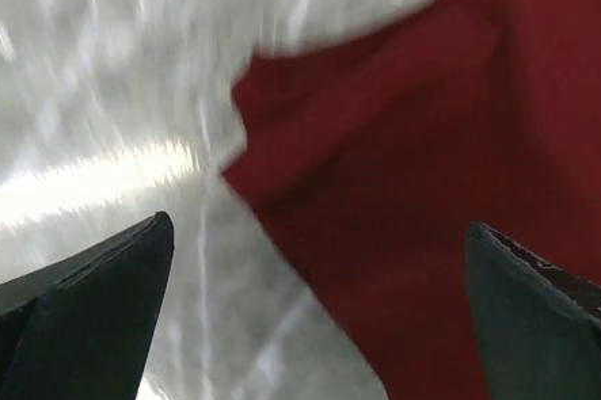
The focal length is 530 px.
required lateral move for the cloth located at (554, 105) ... right
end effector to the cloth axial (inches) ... 4.4
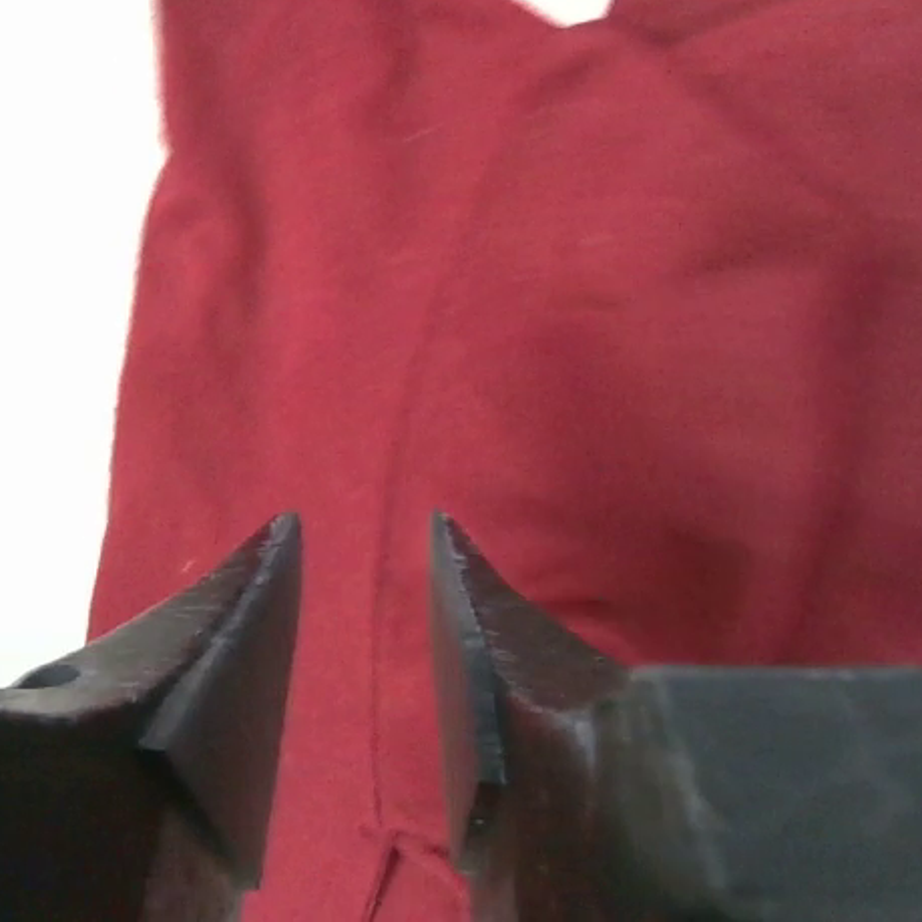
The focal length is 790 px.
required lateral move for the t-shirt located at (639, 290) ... right
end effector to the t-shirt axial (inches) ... 2.9
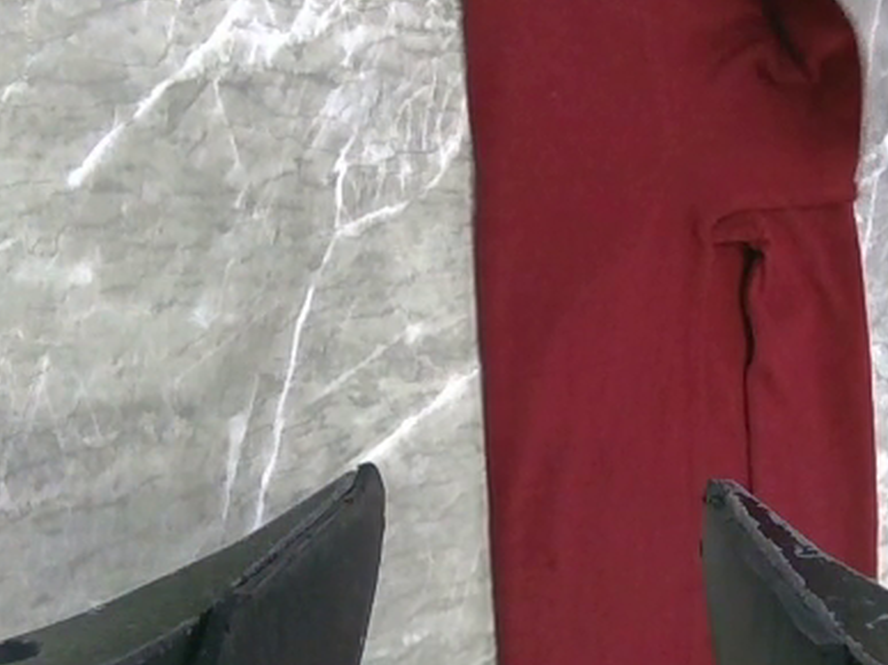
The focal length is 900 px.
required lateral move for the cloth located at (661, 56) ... right
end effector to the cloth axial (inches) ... 11.2
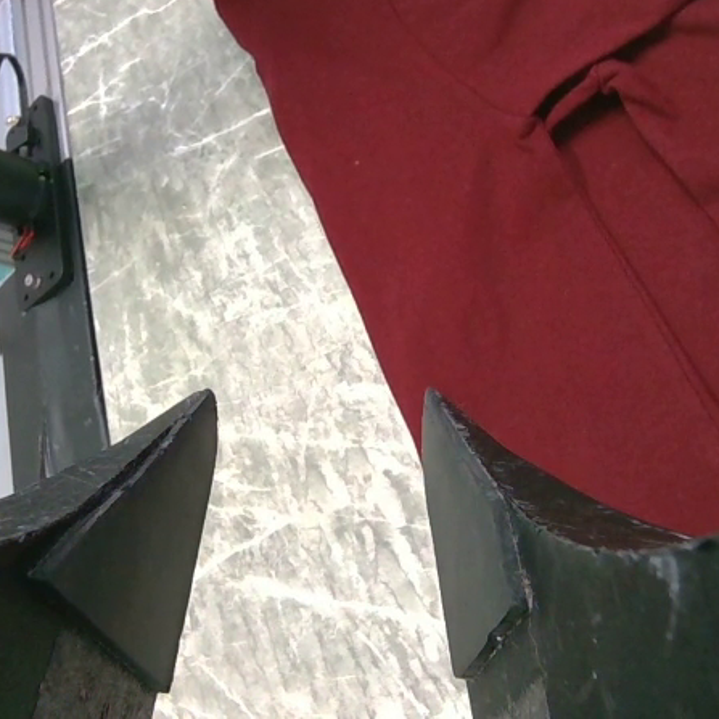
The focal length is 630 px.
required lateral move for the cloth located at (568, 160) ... right
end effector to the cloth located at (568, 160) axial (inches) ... 5.9
